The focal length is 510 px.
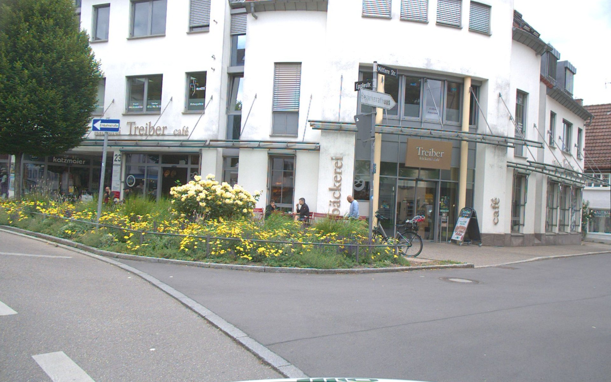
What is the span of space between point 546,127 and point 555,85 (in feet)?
6.18

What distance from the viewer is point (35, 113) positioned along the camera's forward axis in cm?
1682

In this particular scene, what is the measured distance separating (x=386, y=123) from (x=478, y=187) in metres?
4.60

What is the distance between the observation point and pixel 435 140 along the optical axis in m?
19.2

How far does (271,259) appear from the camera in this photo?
32.0ft

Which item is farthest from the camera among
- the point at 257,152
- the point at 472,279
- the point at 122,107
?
the point at 122,107

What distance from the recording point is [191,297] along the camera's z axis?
6.65 meters

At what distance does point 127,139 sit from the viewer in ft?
67.7

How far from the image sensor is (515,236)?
2171 cm

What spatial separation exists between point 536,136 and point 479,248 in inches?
306

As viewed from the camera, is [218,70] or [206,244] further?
[218,70]

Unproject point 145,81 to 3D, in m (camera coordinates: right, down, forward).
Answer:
(-8.01, -4.90, 24.90)

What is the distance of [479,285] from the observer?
364 inches

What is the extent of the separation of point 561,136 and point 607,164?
11805 mm

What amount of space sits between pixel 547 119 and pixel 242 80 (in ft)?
47.1

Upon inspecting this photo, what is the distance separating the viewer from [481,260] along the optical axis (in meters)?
14.4

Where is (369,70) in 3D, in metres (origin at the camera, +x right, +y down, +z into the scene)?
(2.23, -4.23, 19.47)

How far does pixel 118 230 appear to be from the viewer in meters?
11.3

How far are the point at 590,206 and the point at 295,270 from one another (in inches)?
1296

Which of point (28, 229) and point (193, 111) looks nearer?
point (28, 229)

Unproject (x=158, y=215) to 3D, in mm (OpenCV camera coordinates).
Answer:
(-3615, 633, 12205)

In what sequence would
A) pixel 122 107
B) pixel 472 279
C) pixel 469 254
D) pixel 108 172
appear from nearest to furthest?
pixel 472 279
pixel 469 254
pixel 122 107
pixel 108 172
